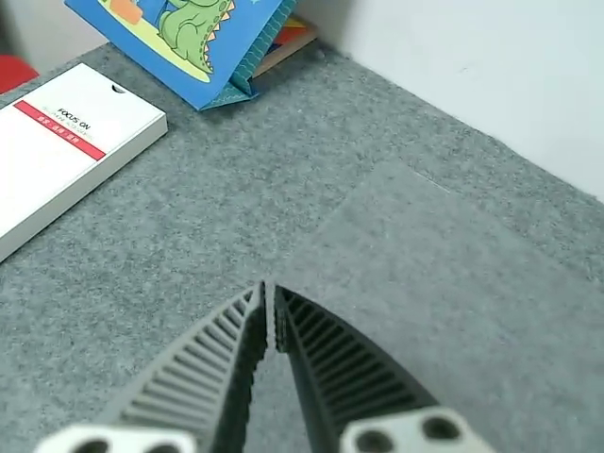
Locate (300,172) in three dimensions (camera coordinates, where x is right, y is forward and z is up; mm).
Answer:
(0, 387, 50)

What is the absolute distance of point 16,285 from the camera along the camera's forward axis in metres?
0.292

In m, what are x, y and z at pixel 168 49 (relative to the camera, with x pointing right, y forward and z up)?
(-0.120, 0.387, 0.161)

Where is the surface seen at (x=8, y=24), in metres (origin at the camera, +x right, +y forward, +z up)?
(-0.564, 0.814, 0.392)

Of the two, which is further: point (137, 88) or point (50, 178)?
point (137, 88)

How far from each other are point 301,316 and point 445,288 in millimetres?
255

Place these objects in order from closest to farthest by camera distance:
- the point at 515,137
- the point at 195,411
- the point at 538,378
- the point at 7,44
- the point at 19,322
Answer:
the point at 195,411 < the point at 19,322 < the point at 538,378 < the point at 515,137 < the point at 7,44

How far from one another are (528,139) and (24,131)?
460 millimetres

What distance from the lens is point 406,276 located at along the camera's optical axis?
0.342 metres

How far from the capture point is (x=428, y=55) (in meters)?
0.442

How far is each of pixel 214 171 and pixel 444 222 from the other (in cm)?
20.7

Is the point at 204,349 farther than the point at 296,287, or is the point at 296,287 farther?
the point at 296,287

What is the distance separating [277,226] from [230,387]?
26.5cm

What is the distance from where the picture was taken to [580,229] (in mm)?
399

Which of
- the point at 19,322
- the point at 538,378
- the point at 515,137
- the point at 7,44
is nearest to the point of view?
the point at 19,322

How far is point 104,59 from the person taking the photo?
0.428 metres

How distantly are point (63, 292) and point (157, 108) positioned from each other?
194 millimetres

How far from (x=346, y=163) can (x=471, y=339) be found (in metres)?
0.185

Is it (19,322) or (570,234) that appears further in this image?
(570,234)

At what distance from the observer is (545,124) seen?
0.415 metres

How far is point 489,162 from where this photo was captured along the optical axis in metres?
0.429

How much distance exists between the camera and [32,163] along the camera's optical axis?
12.73 inches

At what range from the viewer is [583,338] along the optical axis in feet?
1.099
